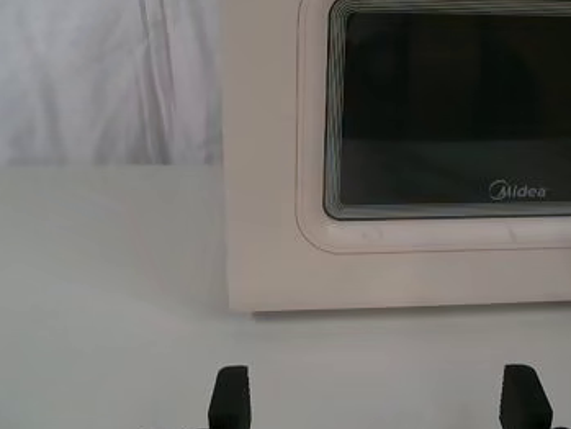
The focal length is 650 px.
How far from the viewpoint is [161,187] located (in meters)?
0.601

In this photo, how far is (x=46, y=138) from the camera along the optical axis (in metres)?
0.711

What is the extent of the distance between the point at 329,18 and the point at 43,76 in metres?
0.458

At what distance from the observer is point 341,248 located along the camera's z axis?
377mm

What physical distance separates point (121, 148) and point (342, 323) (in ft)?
1.311

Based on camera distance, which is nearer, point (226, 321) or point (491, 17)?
point (491, 17)

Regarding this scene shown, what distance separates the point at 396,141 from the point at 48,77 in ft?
1.513

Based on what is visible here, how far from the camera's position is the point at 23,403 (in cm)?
36.4

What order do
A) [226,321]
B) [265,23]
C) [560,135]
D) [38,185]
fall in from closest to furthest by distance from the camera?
[265,23] → [560,135] → [226,321] → [38,185]

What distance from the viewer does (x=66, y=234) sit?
0.526 metres

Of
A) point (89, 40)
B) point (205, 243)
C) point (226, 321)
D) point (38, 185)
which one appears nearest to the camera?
point (226, 321)

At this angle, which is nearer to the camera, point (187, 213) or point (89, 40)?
point (187, 213)

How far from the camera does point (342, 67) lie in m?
0.330

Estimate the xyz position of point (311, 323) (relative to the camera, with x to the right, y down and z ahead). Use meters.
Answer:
(0.017, 0.067, 0.412)

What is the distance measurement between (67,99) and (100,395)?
414 millimetres

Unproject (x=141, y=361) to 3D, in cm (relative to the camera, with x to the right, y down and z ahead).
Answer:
(-8.2, 8.4, 39.0)

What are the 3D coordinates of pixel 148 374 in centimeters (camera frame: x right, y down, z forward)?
(-7.7, 8.9, 38.0)

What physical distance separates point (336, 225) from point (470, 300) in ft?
0.329

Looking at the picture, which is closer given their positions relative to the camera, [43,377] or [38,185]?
[43,377]

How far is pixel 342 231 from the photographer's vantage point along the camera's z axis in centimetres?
37.4

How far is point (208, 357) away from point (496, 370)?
0.544 ft

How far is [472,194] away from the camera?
0.372m

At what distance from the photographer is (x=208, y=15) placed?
65.8 cm
